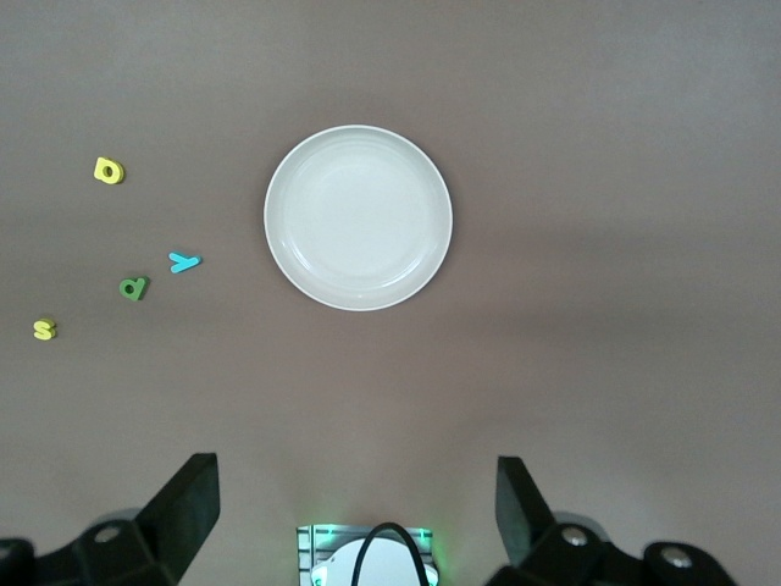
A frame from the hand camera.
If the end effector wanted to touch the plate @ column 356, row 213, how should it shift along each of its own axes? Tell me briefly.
2.6 cm to the left, 10.7 cm up and 36.5 cm forward, gripper frame.
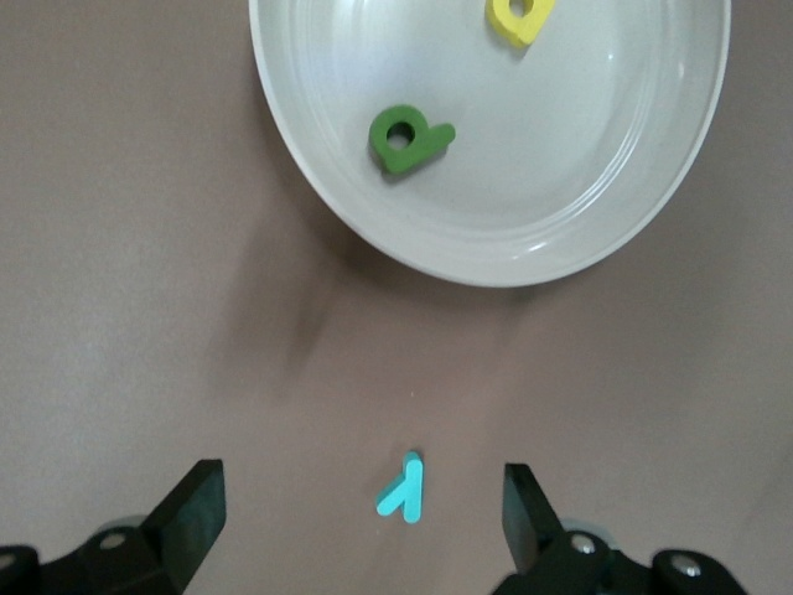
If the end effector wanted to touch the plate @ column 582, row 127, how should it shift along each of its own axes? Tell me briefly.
9.6 cm to the right, 13.2 cm up and 7.0 cm forward, gripper frame.
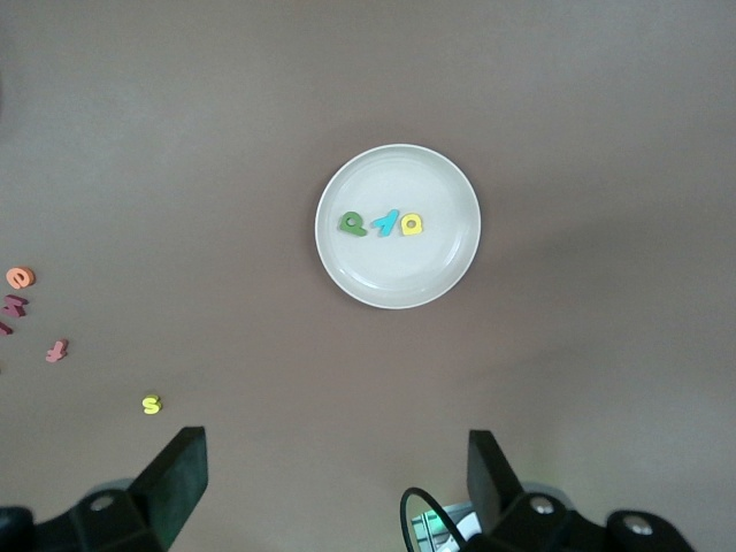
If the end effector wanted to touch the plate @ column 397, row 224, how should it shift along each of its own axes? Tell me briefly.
4.7 cm to the right, 8.0 cm up and 39.4 cm forward, gripper frame.
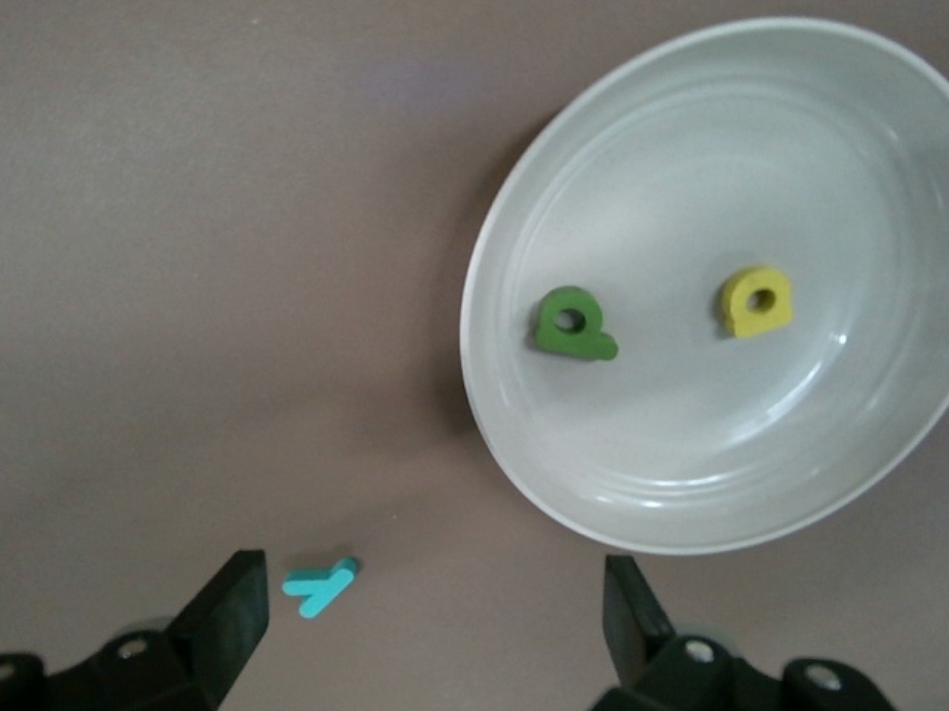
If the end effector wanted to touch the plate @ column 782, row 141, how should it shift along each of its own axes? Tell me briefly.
11.9 cm to the right, 13.1 cm up and 5.1 cm forward, gripper frame.
